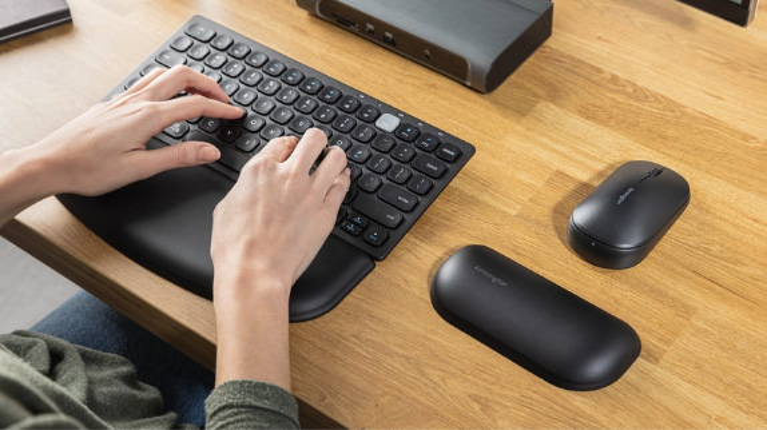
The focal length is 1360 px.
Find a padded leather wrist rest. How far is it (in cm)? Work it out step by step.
Pixel: (186, 235)
Opposite edges: (60, 195), (354, 283)
Size in pixels = √((354 - 60)² + (283 - 195)²) = 307 px
Real size ≈ 26.0 cm
Distance from the camera = focal length · real size / size in pixels = 1360 · 26.0 / 307 = 115.2 cm
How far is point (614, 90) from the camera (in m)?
1.264
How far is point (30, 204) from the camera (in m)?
1.184
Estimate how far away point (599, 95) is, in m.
1.259
